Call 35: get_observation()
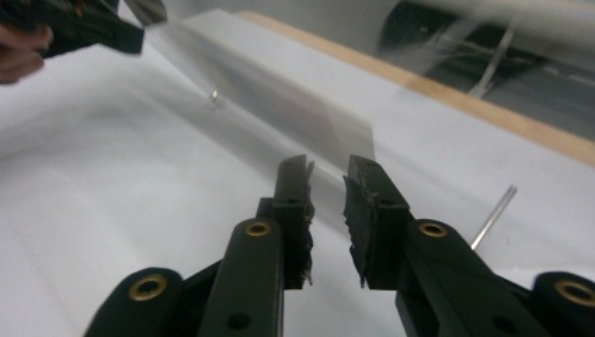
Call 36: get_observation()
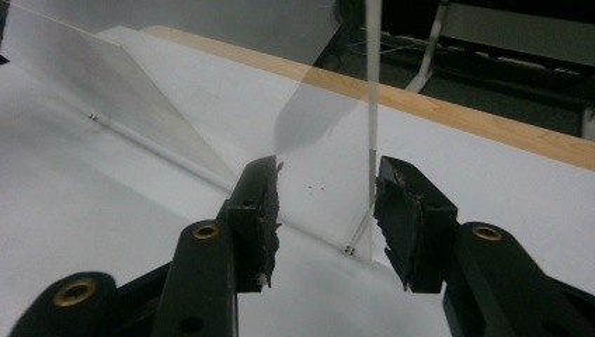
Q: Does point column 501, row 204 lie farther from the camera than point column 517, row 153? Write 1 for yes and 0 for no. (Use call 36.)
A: 0
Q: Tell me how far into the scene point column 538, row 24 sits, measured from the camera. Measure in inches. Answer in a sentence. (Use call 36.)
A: The camera is separated from point column 538, row 24 by 53.6 inches.
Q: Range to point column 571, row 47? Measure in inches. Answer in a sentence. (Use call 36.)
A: The camera is separated from point column 571, row 47 by 53.9 inches.
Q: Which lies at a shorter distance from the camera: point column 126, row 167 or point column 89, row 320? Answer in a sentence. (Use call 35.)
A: Looking at point column 126, row 167 and point column 89, row 320, what sits nearer the lens is point column 89, row 320.
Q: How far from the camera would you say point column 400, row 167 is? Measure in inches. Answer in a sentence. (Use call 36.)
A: Looking through the camera, point column 400, row 167 is about 3.7 inches away.
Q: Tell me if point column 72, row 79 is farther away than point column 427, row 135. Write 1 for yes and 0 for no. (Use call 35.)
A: 1
